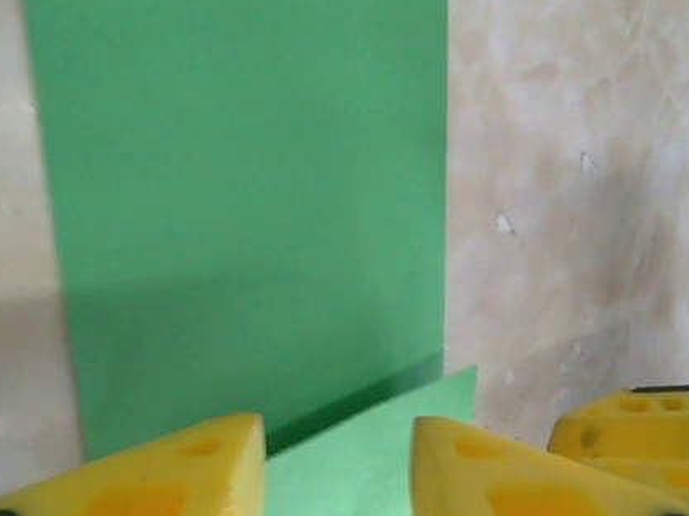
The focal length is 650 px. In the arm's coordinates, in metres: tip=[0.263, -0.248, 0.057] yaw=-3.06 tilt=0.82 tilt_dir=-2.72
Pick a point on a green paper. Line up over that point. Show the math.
Green paper: pixel (244, 189)
Spot straight below the gripper: (178, 356)
Error right in the image ≈ 0.016 m
Error up in the image ≈ 0.031 m
Image right, in the arm's axes = (cos(yaw), sin(yaw)) = (cos(-3.06), sin(-3.06)) = (-0.997, -0.082)
Image up, in the arm's axes = (-sin(yaw), cos(yaw)) = (0.082, -0.997)
Move = error right × image right + error up × image up = 0.016 × (-0.997, -0.082) + 0.031 × (0.082, -0.997) = (-0.013, -0.032) m
New position = tip + move = (0.263, -0.248) + (-0.013, -0.032) = (0.250, -0.280) m
Distance to move = √((-0.013)² + (-0.032)²) = 0.035 m
Lined up before the move (within 0.02 m)? 0.035 ≥ 0.02, so no
